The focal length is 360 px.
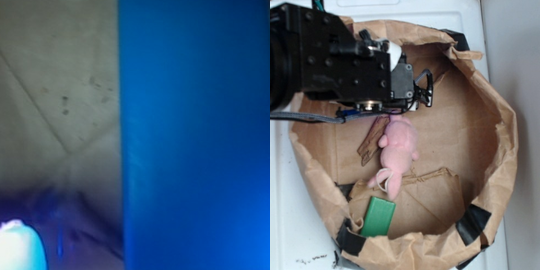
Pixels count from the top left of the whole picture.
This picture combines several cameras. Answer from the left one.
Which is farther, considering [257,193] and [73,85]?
[73,85]

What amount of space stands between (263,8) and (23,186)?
0.201ft

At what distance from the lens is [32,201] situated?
8.0 cm

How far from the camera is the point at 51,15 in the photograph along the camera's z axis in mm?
83

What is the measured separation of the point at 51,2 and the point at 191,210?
0.185 ft

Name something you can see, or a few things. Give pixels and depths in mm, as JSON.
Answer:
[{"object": "blue block", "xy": [202, 110], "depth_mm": 64}]

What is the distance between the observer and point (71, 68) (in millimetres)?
82

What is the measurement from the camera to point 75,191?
0.080 m

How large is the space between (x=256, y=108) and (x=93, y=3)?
1.77 inches

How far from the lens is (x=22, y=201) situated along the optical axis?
3.10 inches

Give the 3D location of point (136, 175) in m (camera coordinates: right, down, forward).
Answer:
(0.000, 0.007, 0.064)

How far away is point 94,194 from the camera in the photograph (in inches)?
3.12

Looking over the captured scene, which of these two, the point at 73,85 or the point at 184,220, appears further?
the point at 73,85

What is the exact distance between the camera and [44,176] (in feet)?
0.262

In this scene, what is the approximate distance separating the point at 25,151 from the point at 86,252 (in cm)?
2.5

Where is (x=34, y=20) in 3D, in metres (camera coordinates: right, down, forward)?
(-0.024, -0.026, 0.083)

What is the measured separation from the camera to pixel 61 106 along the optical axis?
82 mm
